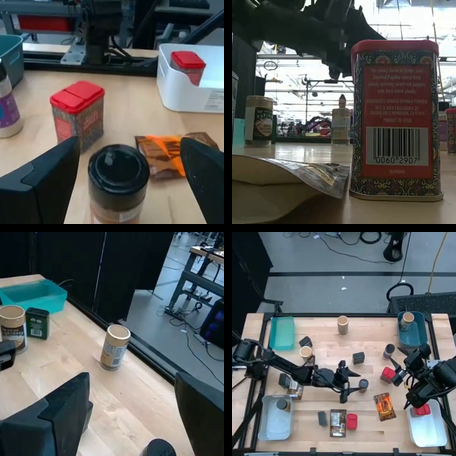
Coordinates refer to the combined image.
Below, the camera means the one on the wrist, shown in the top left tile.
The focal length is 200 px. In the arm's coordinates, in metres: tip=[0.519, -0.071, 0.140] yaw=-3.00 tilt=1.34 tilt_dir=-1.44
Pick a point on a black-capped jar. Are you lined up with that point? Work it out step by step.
Black-capped jar: pixel (117, 177)
Spot straight below the gripper: (125, 189)
Gap right in the picture ≈ -0.005 m
Gap up in the picture ≈ 0.009 m
Picture right, in the arm's axes = (cos(yaw), sin(yaw)) = (cos(-3.00), sin(-3.00)) = (-0.990, -0.141)
Picture up, in the arm's axes = (-sin(yaw), cos(yaw)) = (0.141, -0.990)
Move = gap right × picture right + gap up × picture up = -0.005 × (-0.990, -0.141) + 0.009 × (0.141, -0.990) = (0.006, -0.008) m
New position = tip + move = (0.519, -0.071) + (0.006, -0.008) = (0.525, -0.079) m
Distance to move = √(0.006² + (-0.008)²) = 0.010 m
Lined up (within 0.02 m)? 0.010 < 0.02, so yes
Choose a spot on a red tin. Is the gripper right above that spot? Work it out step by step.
Red tin: pixel (77, 115)
Spot straight below the gripper: (125, 189)
Gap right in the picture ≈ -0.050 m
Gap up in the picture ≈ 0.119 m
Picture right, in the arm's axes = (cos(yaw), sin(yaw)) = (cos(-3.00), sin(-3.00)) = (-0.990, -0.141)
Picture up, in the arm's axes = (-sin(yaw), cos(yaw)) = (0.141, -0.990)
Move = gap right × picture right + gap up × picture up = -0.050 × (-0.990, -0.141) + 0.119 × (0.141, -0.990) = (0.066, -0.111) m
New position = tip + move = (0.519, -0.071) + (0.066, -0.111) = (0.585, -0.182) m
Distance to move = √(0.066² + (-0.111)²) = 0.129 m
Lined up (within 0.02 m)? 0.129 ≥ 0.02, so no
